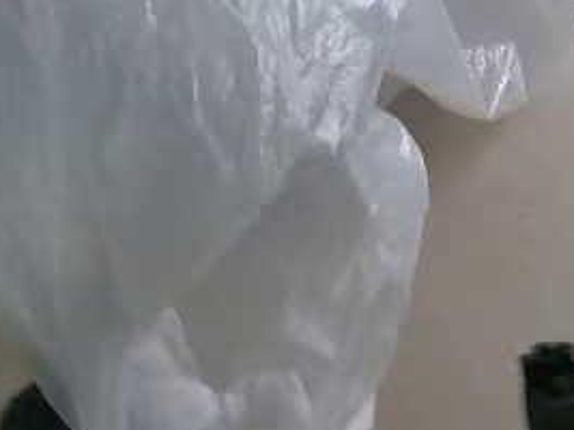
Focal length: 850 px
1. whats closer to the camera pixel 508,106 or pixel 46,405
Pixel 46,405, it seems.
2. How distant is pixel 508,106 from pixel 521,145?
About 0.011 m.
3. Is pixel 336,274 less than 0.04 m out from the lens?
no
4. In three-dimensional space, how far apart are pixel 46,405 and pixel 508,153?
Just about 0.159 m.
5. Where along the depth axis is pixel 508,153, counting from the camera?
The camera is 0.209 m from pixel 508,153.
